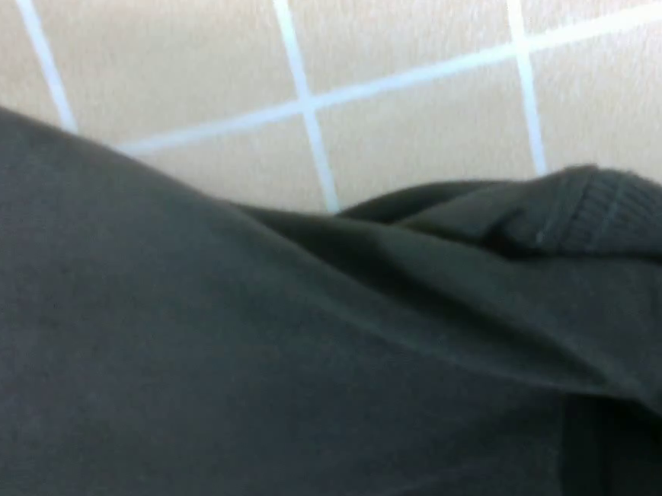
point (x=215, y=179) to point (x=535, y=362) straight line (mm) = 71
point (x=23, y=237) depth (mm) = 130
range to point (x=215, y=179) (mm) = 140
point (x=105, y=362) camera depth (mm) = 131
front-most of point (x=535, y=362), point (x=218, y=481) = point (x=535, y=362)
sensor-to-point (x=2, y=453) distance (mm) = 134
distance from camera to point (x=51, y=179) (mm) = 128
